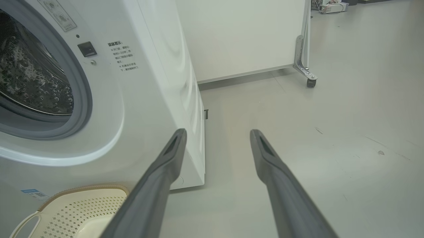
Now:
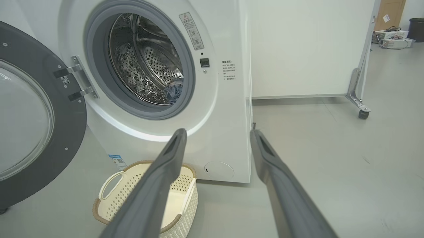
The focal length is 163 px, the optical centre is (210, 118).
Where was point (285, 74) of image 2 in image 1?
[230, 51]
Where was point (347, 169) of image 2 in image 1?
[301, 143]
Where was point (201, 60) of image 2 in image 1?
[81, 46]
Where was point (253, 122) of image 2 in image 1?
[205, 109]
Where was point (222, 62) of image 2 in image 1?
[109, 45]
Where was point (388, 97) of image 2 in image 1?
[331, 61]
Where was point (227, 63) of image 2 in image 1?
[117, 46]
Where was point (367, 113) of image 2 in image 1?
[314, 81]
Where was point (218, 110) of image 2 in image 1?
[132, 113]
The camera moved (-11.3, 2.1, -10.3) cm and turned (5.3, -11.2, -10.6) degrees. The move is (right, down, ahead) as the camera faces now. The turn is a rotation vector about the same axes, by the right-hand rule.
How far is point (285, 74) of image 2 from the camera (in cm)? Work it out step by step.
In image 1: (230, 51)
Lens distortion: small
With the camera's turn undone = (230, 51) rotated by (-5.3, 11.2, 10.6) degrees = (273, 73)
Disparity in x = 273 - 285 = -12 px
Pixels from centre = 273 - 210 = 63 px
Depth = (focal length * move right - pixels from centre * move ahead) / disparity = (163 * (-11.3) - 63 * (-10.3)) / (-12) = (-1841.9 - (-648.9)) / (-12) = -1193 / (-12) = 99.4 cm
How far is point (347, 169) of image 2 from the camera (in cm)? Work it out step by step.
In image 1: (301, 143)
Lens distortion: too large to triangulate
Depth ≈ 63.3 cm
